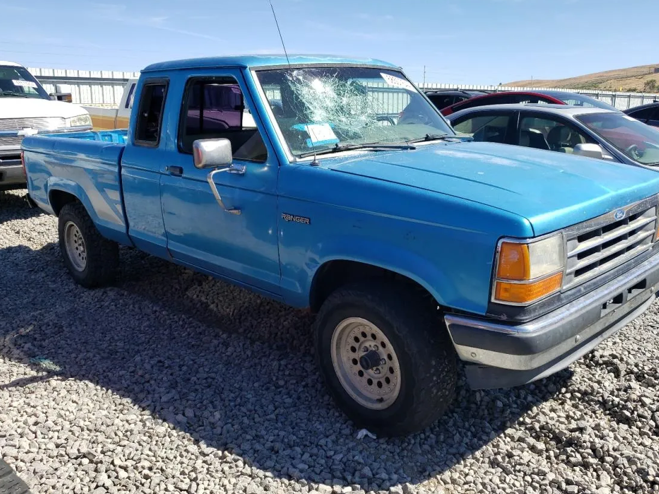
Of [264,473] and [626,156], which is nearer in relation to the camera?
[264,473]

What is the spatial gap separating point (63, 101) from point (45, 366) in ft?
22.4

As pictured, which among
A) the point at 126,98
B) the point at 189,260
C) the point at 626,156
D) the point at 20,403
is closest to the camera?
the point at 20,403

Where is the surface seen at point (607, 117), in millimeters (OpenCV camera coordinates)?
(2923, -1362, 6268)

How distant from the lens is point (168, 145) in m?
4.17

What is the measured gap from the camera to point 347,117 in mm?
3824

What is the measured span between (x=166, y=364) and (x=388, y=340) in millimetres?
1825

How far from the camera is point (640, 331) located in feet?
14.8

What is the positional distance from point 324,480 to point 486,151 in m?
2.20

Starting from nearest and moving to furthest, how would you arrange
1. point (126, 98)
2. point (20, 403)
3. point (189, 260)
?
point (20, 403)
point (189, 260)
point (126, 98)

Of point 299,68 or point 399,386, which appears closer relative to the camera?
point 399,386

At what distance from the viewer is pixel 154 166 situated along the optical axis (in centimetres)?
424

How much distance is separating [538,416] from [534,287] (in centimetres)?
118

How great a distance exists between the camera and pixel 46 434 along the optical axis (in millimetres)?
3233

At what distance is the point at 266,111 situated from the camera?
3539 millimetres

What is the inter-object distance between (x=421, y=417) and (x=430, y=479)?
0.30 m

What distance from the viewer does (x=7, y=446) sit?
3.11 meters

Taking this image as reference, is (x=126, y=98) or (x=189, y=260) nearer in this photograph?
(x=189, y=260)

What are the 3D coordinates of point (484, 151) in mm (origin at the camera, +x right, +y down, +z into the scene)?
(982, -602, 3746)

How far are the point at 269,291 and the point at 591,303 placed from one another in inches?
73.2

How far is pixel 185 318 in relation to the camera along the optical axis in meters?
4.85

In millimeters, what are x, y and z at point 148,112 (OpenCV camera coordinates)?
(-1383, -1033, 4469)

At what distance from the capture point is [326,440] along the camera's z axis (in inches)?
126
